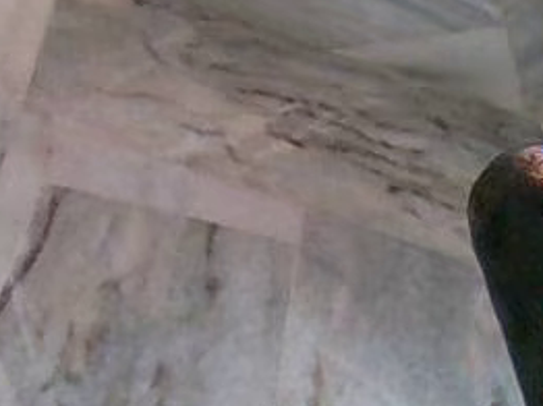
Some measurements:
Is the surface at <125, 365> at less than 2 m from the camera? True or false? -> True
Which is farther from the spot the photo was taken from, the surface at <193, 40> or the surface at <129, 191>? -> The surface at <193, 40>
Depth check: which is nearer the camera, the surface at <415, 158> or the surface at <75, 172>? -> The surface at <75, 172>
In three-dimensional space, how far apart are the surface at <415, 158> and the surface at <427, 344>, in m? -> 0.29 m
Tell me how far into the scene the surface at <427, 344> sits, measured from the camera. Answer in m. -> 1.01 m
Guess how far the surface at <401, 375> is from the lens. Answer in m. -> 0.98 m
